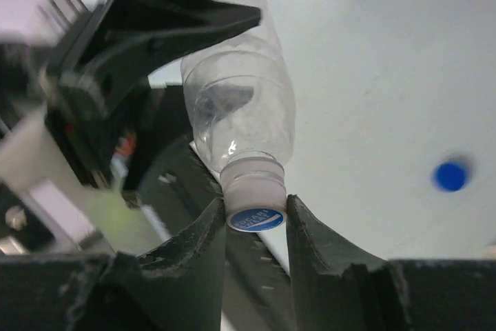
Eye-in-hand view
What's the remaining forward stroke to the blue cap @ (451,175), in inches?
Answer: about 4.0 in
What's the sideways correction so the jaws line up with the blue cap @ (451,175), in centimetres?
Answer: right by 19.9 cm
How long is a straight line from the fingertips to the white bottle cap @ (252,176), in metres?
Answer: about 0.021 m
